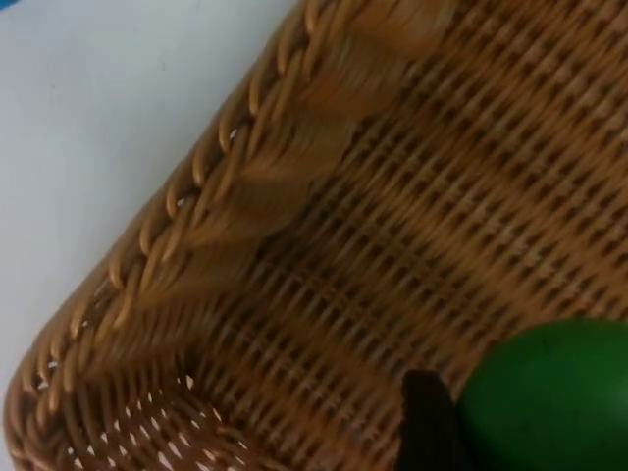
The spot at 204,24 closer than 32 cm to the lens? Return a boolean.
true
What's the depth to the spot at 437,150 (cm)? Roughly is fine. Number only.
20
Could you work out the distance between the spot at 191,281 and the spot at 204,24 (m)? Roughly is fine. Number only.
0.09
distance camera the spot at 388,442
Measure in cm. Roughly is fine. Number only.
21
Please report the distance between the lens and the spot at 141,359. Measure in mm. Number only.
196
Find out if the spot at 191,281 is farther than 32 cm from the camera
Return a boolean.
false
